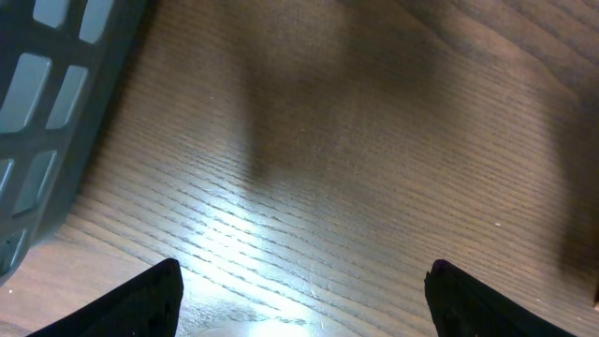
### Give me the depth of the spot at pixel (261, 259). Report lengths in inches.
7.2

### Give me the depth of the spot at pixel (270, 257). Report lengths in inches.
7.2

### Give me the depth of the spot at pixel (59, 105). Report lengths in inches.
5.0

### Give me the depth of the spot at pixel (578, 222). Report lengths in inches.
7.3

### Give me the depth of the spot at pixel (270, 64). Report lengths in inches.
6.7

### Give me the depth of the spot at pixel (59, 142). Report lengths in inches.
5.5

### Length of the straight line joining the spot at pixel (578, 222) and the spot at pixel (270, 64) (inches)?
8.3

